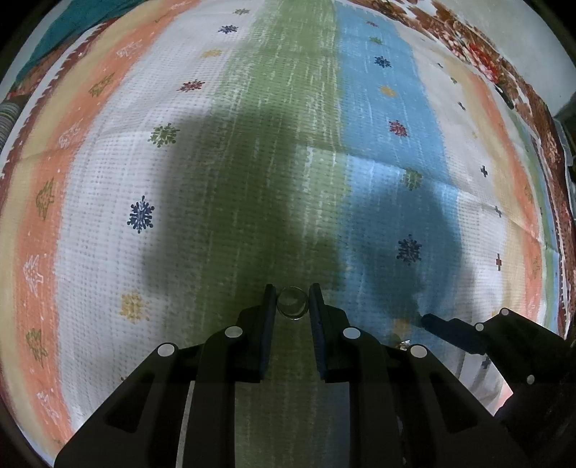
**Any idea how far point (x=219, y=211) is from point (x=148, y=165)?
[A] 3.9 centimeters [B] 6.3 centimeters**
[B] 6.3 centimeters

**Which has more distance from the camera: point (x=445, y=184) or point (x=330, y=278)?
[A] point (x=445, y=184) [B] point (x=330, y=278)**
[A] point (x=445, y=184)

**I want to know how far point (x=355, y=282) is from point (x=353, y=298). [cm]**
1.0 centimeters

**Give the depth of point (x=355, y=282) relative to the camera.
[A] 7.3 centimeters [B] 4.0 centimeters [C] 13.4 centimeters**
[C] 13.4 centimeters

